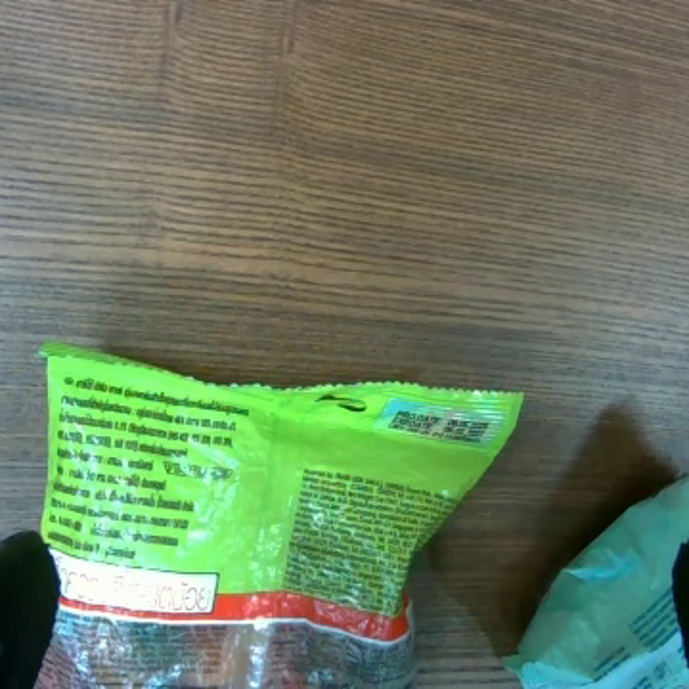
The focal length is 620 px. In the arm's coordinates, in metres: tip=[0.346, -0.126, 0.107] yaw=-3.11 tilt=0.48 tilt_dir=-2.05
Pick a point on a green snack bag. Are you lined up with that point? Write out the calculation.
Green snack bag: at (245, 500)
Spot straight below the gripper: (289, 448)
Offset right in the picture ≈ -0.012 m
Offset up in the picture ≈ -0.015 m
Picture right, in the arm's axes = (cos(yaw), sin(yaw)) = (cos(-3.11), sin(-3.11)) = (-1.000, -0.032)
Picture up, in the arm's axes = (-sin(yaw), cos(yaw)) = (0.032, -1.000)
Move = offset right * picture right + offset up * picture up = -0.012 * (-1.000, -0.032) + (-0.015) * (0.032, -1.000) = (0.012, 0.015) m
Target = tip + move = (0.346, -0.126) + (0.012, 0.015) = (0.358, -0.111) m
Length of the move = sqrt(0.012^2 + 0.015^2) = 0.019 m
Lined up (within 0.02 m)? 0.019 < 0.02, so yes
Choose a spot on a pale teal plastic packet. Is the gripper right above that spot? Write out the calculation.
Pale teal plastic packet: at (603, 640)
Spot straight below the gripper: (289, 448)
Offset right in the picture ≈ 0.109 m
Offset up in the picture ≈ -0.071 m
Picture right, in the arm's axes = (cos(yaw), sin(yaw)) = (cos(-3.11), sin(-3.11)) = (-1.000, -0.032)
Picture up, in the arm's axes = (-sin(yaw), cos(yaw)) = (0.032, -1.000)
Move = offset right * picture right + offset up * picture up = 0.109 * (-1.000, -0.032) + (-0.071) * (0.032, -1.000) = (-0.111, 0.068) m
Target = tip + move = (0.346, -0.126) + (-0.111, 0.068) = (0.235, -0.058) m
Length of the move = sqrt((-0.111)^2 + 0.068^2) = 0.130 m
Lined up (within 0.02 m)? 0.130 >= 0.02, so no
